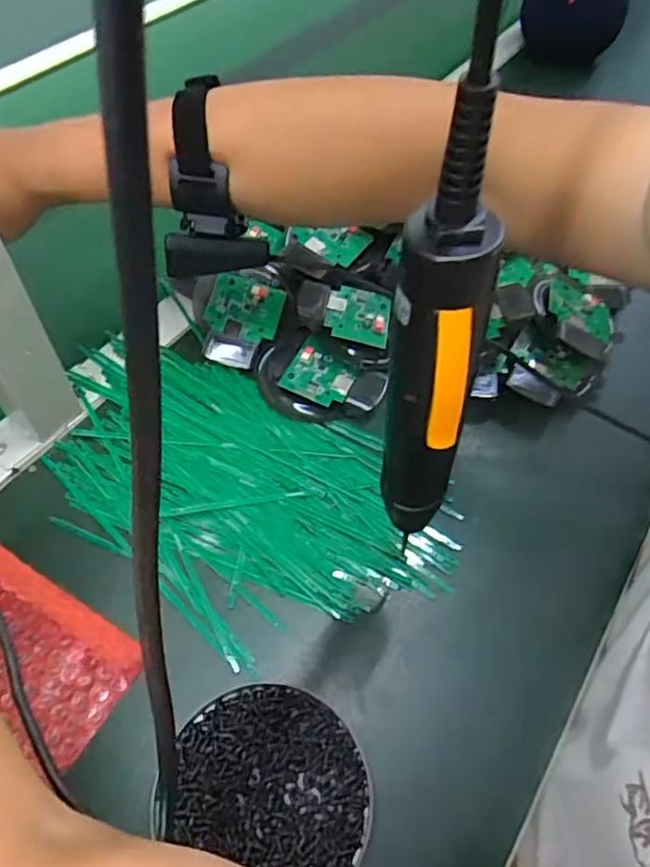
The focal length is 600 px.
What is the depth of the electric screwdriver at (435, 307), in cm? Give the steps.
Opposite edges: (479, 87), (404, 534)
True size across the line of sight: about 17.1 cm
Size in pixels = sqrt((479 - 404)^2 + (534 - 87)^2) = 453 px
Depth = focal length * true size / size in pixels = 600 * 17.1 / 453 = 22.6 cm
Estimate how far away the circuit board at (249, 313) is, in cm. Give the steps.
Opposite edges: (208, 299), (279, 319)
True size across the line of sight: about 6.3 cm
Size in pixels = sqrt((279 - 208)^2 + (319 - 299)^2) = 74 px
Depth = focal length * true size / size in pixels = 600 * 6.3 / 74 = 51.1 cm
